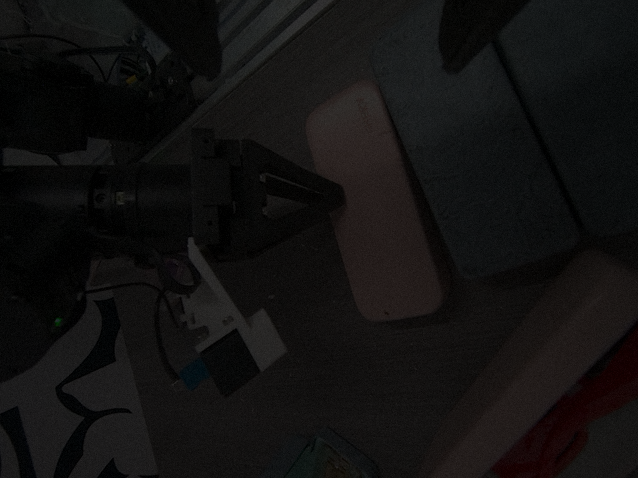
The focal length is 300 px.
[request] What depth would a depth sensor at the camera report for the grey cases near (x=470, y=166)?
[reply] It's roughly 6.8 in from the lens.
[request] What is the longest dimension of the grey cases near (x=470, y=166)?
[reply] Around 6.2 in long.
